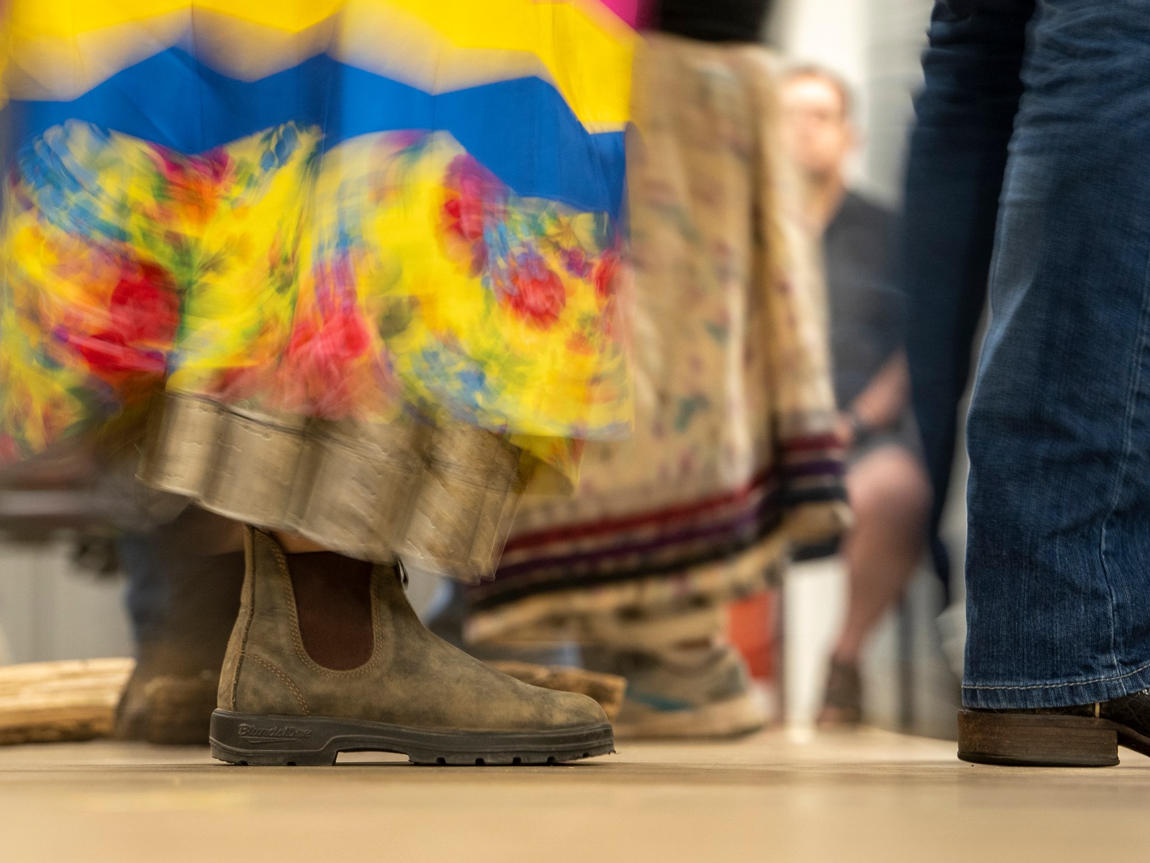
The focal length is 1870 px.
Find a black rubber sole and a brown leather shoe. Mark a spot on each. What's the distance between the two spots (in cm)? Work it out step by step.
Black rubber sole: pixel (393, 738), depth ≈ 125.5 cm
Brown leather shoe: pixel (380, 689), depth ≈ 126.2 cm
Difference in the image plane ≈ 3.3 cm
Depth difference = 126.2 − 125.5 = 0.7 cm
Distance = √(difference in the image plane² + depth difference²) = √(3.3² + 0.7²) = 3.4 cm
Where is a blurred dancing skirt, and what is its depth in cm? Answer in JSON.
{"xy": [694, 378], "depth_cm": 181.4}
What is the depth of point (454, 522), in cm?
123.2
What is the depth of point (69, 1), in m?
1.269
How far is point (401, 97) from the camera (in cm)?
121.3
